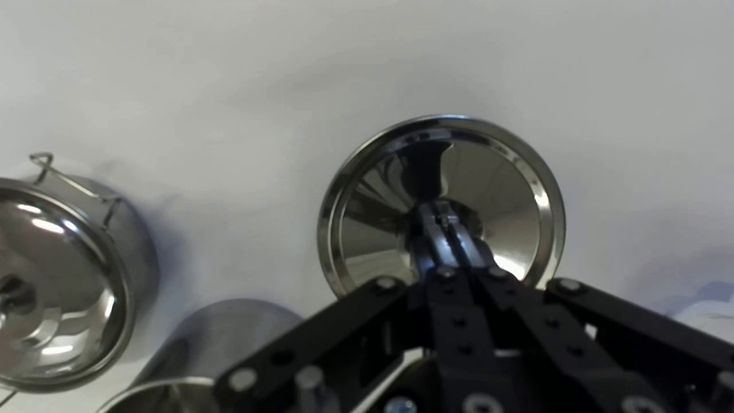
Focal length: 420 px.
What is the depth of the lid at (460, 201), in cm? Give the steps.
True size ≈ 10.3 cm
Edge pixels: (320, 209), (561, 196)
Apparent size = √((561 - 320)² + (209 - 196)²) = 241 px
Depth = focal length · true size / apparent size = 420 · 10.3 / 241 = 18.0 cm
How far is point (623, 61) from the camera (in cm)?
18.0
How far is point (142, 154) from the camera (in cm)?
19.8
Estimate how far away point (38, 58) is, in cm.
18.8
